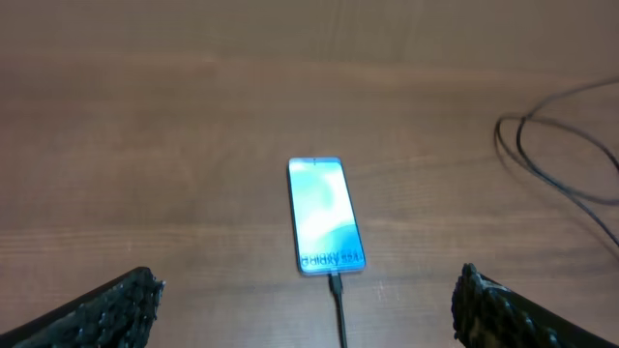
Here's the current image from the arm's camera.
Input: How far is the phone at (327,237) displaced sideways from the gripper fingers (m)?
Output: 0.019 right
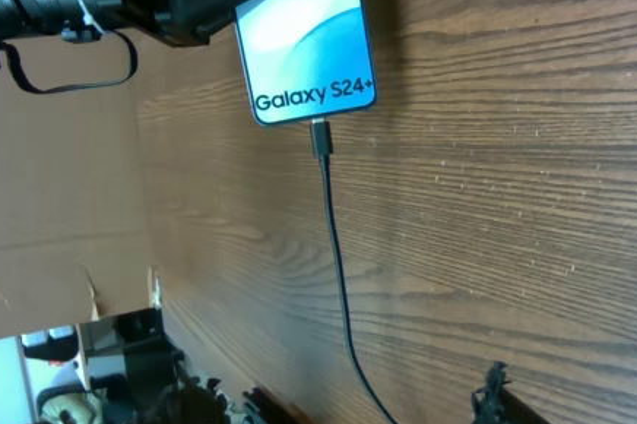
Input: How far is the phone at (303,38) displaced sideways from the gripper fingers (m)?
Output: 0.028 left
